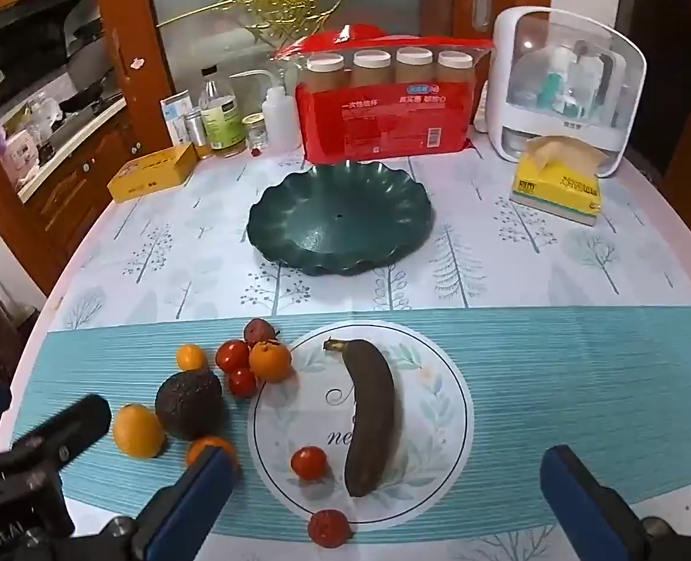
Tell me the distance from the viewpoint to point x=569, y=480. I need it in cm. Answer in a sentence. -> Point x=569, y=480 lies at roughly 7.5 centimetres from the camera.
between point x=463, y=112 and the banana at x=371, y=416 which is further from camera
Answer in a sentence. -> Between point x=463, y=112 and the banana at x=371, y=416, the one lying at greater depth is point x=463, y=112.
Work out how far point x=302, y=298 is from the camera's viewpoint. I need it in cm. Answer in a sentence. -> Measured from the camera, point x=302, y=298 is 40.1 centimetres away.
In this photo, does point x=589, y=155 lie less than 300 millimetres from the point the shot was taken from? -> No
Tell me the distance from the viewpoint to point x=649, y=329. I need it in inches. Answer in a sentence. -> Point x=649, y=329 is at a depth of 12.5 inches.
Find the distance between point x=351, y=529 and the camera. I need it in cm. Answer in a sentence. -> From the viewpoint of this photo, point x=351, y=529 is 23.3 centimetres away.
